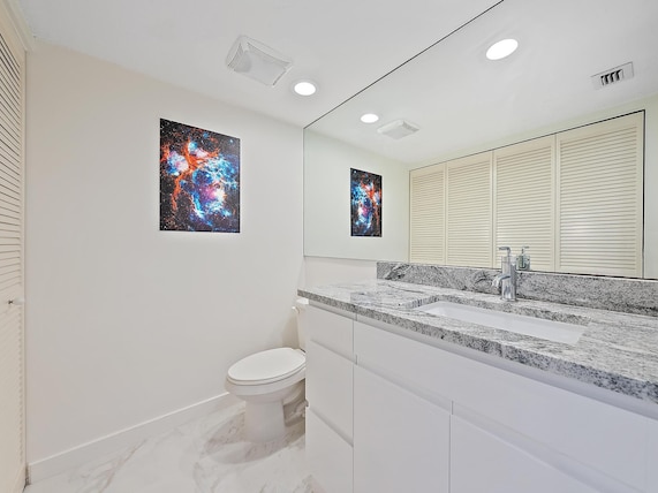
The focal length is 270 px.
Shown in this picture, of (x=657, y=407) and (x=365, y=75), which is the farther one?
(x=365, y=75)

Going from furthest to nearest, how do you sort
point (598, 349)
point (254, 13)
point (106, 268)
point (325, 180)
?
point (325, 180)
point (106, 268)
point (254, 13)
point (598, 349)

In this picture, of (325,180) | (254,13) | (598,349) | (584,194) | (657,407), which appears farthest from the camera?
(325,180)

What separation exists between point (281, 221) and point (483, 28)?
5.60ft

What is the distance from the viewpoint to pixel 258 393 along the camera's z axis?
1541 mm

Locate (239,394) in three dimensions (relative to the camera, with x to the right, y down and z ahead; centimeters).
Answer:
(-51, 83, 155)

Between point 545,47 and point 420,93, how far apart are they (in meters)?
0.61

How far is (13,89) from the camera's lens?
1219 millimetres

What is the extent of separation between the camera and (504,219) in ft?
4.07

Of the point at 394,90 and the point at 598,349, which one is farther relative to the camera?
the point at 394,90

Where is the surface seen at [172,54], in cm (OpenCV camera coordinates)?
(-86, -106, 151)

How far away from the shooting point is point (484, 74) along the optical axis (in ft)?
4.54

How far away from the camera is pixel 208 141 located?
190 centimetres

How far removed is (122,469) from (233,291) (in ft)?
3.57

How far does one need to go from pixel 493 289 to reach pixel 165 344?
1916 mm

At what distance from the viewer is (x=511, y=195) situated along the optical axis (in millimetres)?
1218

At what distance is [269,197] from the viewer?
2.21 m

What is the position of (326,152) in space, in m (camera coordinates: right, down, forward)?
(-0.02, -0.78, 2.28)

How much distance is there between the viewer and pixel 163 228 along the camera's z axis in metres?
1.74

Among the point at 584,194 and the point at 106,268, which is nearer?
the point at 584,194

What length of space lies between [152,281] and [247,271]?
2.01ft

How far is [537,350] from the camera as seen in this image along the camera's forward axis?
0.61 meters

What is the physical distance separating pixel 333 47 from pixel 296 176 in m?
1.05
